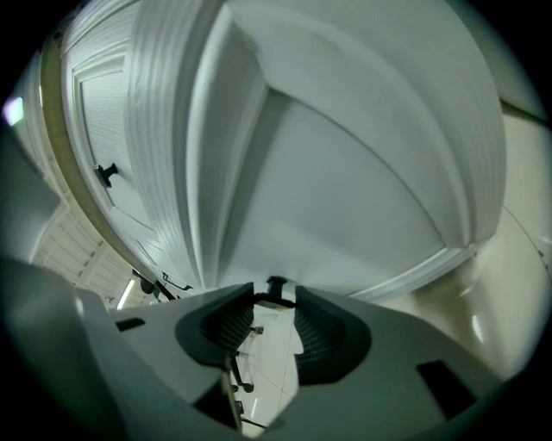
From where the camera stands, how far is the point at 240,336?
0.237 feet

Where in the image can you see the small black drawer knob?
(276,287)

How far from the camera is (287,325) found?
21.95 inches

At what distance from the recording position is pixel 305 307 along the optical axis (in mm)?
81

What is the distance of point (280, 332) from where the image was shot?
0.579m

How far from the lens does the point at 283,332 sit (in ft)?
1.835

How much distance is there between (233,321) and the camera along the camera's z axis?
0.068 meters
